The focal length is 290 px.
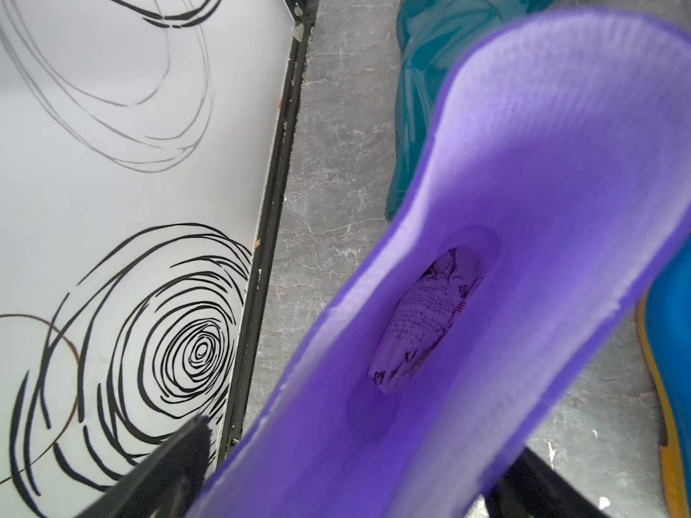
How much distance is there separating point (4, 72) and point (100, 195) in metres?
0.091

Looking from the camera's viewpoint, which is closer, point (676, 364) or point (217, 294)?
point (676, 364)

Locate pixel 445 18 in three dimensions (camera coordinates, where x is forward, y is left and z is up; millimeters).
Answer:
(305, -105, 235)

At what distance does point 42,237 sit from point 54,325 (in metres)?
0.068

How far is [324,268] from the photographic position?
36.3cm

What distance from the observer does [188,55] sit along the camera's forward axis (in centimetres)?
32.7

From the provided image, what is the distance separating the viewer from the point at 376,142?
372 mm

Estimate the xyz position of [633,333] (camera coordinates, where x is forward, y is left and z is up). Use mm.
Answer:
(258, -257, -62)

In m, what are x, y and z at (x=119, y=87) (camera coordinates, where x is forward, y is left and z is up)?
(0.264, 0.206, 0.146)

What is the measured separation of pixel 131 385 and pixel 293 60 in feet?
1.635

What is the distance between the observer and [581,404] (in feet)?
0.855

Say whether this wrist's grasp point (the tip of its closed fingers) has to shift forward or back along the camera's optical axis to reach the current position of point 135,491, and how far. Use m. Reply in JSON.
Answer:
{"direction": "back", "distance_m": 0.033}

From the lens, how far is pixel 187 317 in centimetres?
35.2

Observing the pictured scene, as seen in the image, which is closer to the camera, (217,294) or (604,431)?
(604,431)

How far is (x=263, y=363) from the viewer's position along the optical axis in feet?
1.195

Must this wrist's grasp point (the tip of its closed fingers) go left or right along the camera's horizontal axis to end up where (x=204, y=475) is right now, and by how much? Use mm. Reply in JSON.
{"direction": "left", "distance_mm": 43}

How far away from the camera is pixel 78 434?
25.4 cm

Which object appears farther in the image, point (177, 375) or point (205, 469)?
point (177, 375)

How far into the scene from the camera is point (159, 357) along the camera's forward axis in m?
0.322

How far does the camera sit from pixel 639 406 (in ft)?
0.815

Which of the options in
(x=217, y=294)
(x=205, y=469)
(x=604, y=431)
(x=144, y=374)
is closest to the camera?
(x=205, y=469)

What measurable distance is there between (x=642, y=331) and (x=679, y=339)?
28 millimetres

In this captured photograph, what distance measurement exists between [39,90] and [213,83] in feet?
0.595

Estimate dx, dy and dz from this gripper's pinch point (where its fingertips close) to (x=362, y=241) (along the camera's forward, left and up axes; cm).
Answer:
(25.9, -2.1, 7.2)

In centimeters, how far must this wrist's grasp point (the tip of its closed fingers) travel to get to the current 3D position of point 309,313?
26.7

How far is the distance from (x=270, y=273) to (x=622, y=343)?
37.8cm

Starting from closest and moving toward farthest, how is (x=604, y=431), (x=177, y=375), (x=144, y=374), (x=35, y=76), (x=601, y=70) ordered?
1. (x=601, y=70)
2. (x=35, y=76)
3. (x=604, y=431)
4. (x=144, y=374)
5. (x=177, y=375)
